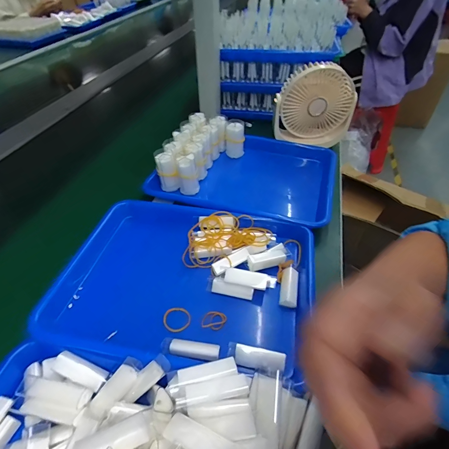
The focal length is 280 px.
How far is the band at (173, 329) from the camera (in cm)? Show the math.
Endpoints: (162, 320), (191, 320)
Actual span ≈ 3.6 cm
Apparent span = 191 - 162 = 29 px
Depth = focal length · actual span / apparent span = 280 · 3.6 / 29 = 34.8 cm
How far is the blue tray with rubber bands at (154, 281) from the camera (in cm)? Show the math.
Endpoints: (63, 270), (312, 304)
Actual span ≈ 35.7 cm
Apparent span = √((312 - 63)² + (304 - 270)²) = 251 px
Depth = focal length · actual span / apparent span = 280 · 35.7 / 251 = 39.8 cm
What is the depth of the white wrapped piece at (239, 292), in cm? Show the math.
Endpoints: (209, 283), (263, 296)
Actual span ≈ 7.4 cm
Apparent span = √((263 - 209)² + (296 - 283)²) = 56 px
Depth = focal length · actual span / apparent span = 280 · 7.4 / 56 = 37.0 cm
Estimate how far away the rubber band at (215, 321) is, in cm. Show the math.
Endpoints: (201, 321), (226, 321)
Actual span ≈ 3.1 cm
Apparent span = 226 - 201 = 25 px
Depth = focal length · actual span / apparent span = 280 · 3.1 / 25 = 34.7 cm
